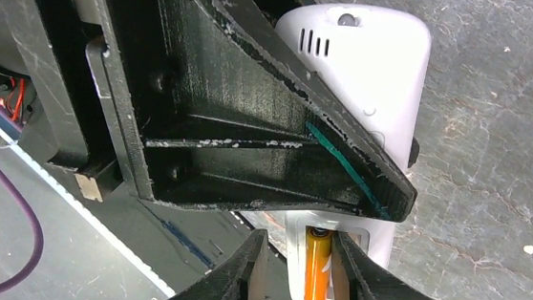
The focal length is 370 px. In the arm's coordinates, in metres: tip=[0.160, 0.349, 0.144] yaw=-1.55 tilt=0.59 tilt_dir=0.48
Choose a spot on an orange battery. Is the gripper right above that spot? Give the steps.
Orange battery: pixel (318, 237)
Spot straight below the gripper: (297, 236)
Gap right in the picture: about 0.009 m
Gap up in the picture: about 0.002 m
Picture right, in the arm's axes = (cos(yaw), sin(yaw)) = (cos(-1.55), sin(-1.55)) = (0.021, -1.000)
Picture up, in the arm's axes = (-sin(yaw), cos(yaw)) = (1.000, 0.021)
Move = gap right * picture right + gap up * picture up = 0.009 * (0.021, -1.000) + 0.002 * (1.000, 0.021) = (0.002, -0.009) m
New position = tip + move = (0.160, 0.349) + (0.002, -0.009) = (0.162, 0.340) m
Length of the move = sqrt(0.002^2 + (-0.009)^2) = 0.009 m
Lined up (within 0.02 m)? 0.009 < 0.02, so yes
